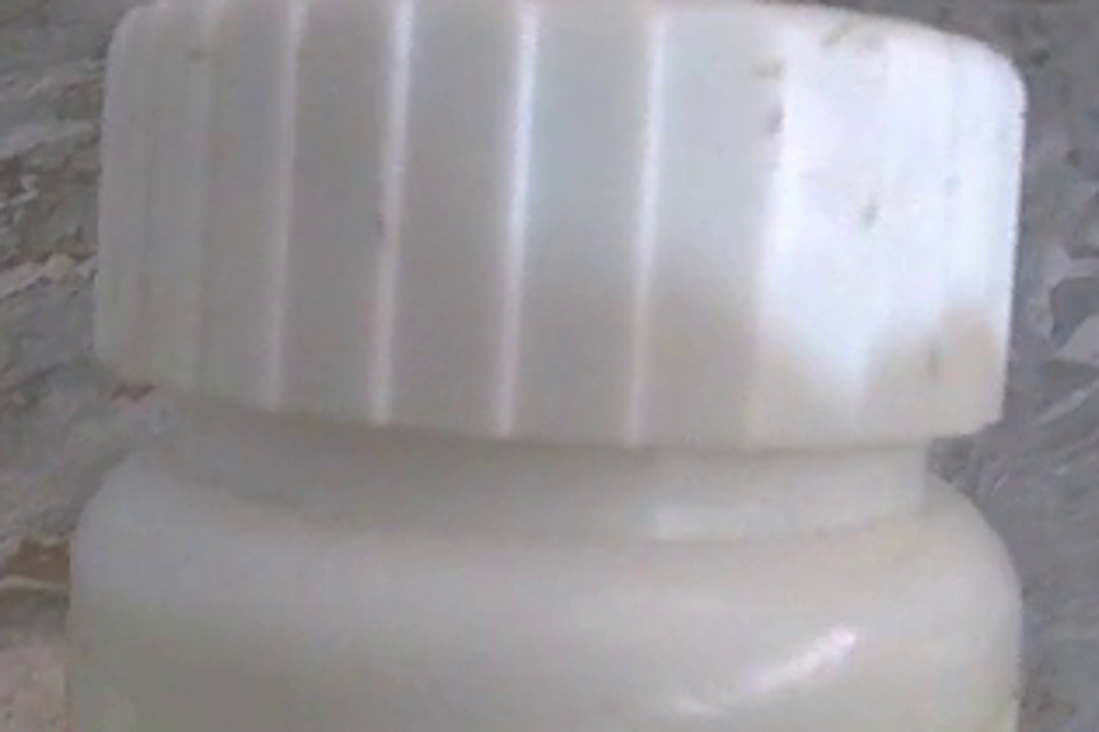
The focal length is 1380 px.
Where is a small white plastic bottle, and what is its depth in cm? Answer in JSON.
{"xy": [551, 639], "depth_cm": 4.7}
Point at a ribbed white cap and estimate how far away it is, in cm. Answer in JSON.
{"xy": [558, 211], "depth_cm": 4.5}
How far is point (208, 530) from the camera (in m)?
0.051
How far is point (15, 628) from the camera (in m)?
0.294
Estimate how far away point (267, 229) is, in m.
0.048
